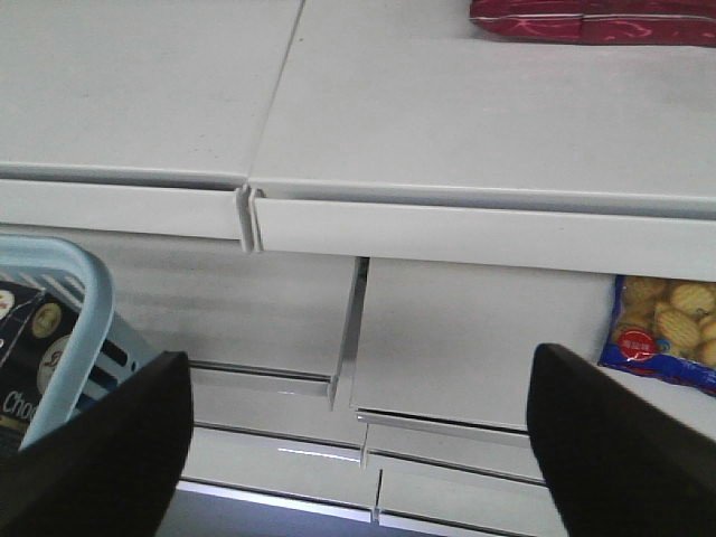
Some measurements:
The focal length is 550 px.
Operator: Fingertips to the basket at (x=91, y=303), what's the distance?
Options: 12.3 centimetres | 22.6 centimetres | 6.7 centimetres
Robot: 22.6 centimetres
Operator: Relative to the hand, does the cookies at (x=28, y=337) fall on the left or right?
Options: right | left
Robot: left
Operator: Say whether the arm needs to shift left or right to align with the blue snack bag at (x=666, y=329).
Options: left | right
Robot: right
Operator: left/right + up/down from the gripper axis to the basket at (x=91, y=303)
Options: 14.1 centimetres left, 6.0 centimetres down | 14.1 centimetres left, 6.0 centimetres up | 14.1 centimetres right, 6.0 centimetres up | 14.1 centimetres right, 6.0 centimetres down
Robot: 14.1 centimetres left, 6.0 centimetres down
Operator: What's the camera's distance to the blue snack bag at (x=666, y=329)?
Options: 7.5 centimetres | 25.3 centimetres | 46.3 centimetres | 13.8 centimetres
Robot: 46.3 centimetres
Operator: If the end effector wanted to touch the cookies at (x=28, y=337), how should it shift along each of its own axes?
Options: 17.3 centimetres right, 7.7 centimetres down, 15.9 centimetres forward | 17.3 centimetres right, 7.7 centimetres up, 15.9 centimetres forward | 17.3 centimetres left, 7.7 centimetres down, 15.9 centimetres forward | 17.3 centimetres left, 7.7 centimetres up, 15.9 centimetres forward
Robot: 17.3 centimetres left, 7.7 centimetres down, 15.9 centimetres forward
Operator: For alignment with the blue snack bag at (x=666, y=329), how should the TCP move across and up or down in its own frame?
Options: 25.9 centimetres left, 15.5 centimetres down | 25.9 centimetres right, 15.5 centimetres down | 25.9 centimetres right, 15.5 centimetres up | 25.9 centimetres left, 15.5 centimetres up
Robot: 25.9 centimetres right, 15.5 centimetres down
